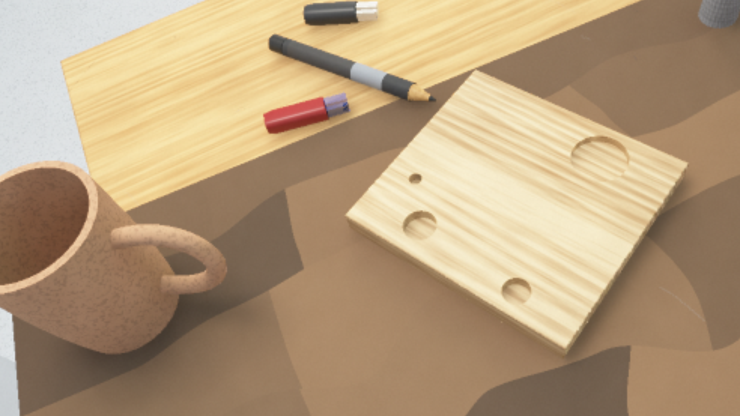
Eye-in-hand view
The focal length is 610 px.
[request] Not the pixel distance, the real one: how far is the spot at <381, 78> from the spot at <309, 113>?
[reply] 0.05 meters
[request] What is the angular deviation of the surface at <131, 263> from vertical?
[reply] 2°
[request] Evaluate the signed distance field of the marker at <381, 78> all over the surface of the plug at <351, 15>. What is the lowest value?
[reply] 0.02 meters
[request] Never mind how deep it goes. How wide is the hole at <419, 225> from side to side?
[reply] 0.02 meters
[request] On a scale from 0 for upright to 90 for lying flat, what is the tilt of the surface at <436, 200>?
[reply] 90°
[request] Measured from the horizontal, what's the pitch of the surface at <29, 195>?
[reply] 90°
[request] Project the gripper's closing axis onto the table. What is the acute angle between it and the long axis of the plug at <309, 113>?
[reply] 12°
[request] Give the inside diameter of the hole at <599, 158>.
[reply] 0.03 meters
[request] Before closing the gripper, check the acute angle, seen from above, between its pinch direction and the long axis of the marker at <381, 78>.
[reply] 32°
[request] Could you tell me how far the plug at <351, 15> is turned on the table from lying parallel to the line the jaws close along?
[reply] 5°
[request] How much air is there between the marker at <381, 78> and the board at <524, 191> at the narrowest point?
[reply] 0.01 meters
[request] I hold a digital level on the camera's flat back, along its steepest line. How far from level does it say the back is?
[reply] 36°
